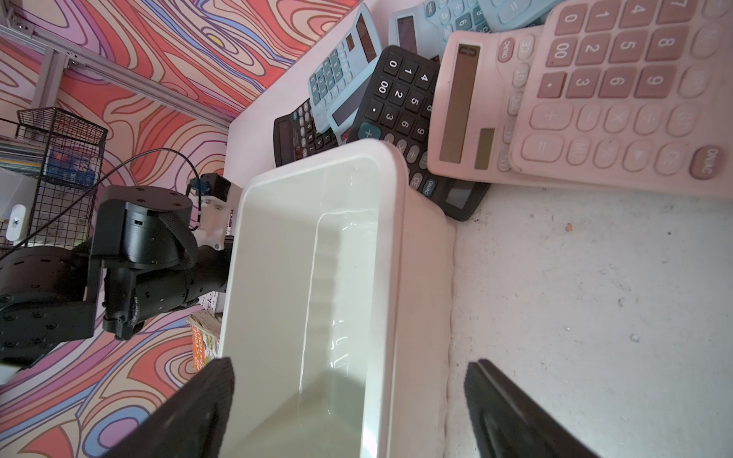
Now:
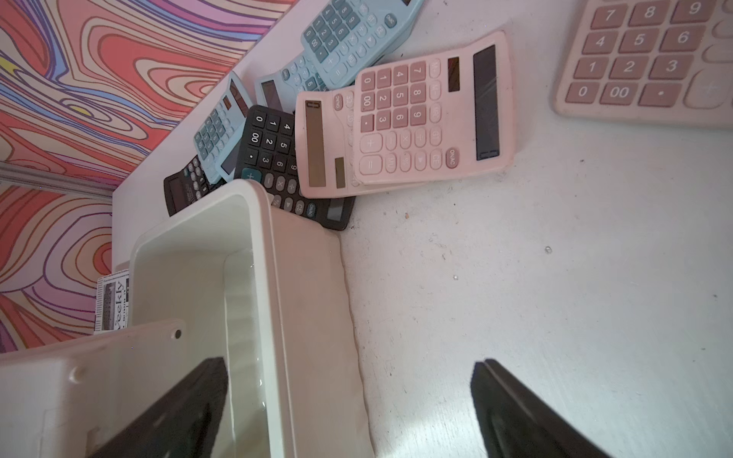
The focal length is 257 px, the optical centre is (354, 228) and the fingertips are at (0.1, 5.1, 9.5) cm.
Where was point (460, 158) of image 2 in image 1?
[725, 166]
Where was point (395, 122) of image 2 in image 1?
[605, 88]
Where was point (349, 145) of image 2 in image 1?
[508, 114]
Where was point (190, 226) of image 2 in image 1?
[303, 179]
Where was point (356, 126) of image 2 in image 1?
[530, 87]
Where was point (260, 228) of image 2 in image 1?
[389, 207]
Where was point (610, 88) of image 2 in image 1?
out of view
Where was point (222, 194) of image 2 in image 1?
[349, 153]
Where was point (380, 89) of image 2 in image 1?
[591, 33]
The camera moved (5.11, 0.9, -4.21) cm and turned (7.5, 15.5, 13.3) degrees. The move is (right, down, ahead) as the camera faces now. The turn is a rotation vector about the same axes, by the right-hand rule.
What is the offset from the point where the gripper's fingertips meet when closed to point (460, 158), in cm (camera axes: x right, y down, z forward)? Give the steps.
Match in image 1: (725, 166)
Lens distortion: small
Corrected for the turn = (725, 166) rotated by (-7.5, -15.5, -13.3) degrees = (548, 158)
Parallax in x = 548 - 460 = 88 px
Pixels from centre = 548 - 354 = 194 px
Depth = (focal length × move right - pixels from centre × move ahead) / parallax = (257 × 5.11 - 194 × (-4.21)) / 88 = (1313.27 - (-816.74)) / 88 = 2130.01 / 88 = 24.2 cm
Right of the camera ≈ 10.0 cm
Down from the camera ≈ -6.1 cm
Offset = (right, down, depth) - fingertips = (10.0, -6.1, 24.2) - (0.1, 5.1, 9.5) = (9.9, -11.2, 14.7) cm
If I closed now, would that point be between the fingertips? no
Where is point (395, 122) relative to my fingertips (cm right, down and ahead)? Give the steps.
Match in image 1: (605, 88)
Lens distortion: small
Corrected for the turn = (605, 88) rotated by (-7.5, -15.5, -13.3) degrees = (461, 113)
Parallax in x = 461 - 395 = 66 px
Pixels from centre = 461 - 354 = 107 px
Depth = (focal length × move right - pixels from centre × move ahead) / parallax = (257 × 5.11 - 107 × (-4.21)) / 66 = (1313.27 - (-450.47)) / 66 = 1763.74 / 66 = 26.7 cm
Right of the camera ≈ 4.3 cm
Down from the camera ≈ -10.3 cm
Offset = (right, down, depth) - fingertips = (4.3, -10.3, 26.7) - (0.1, 5.1, 9.5) = (4.2, -15.4, 17.2) cm
If I closed now, would that point be between the fingertips? no
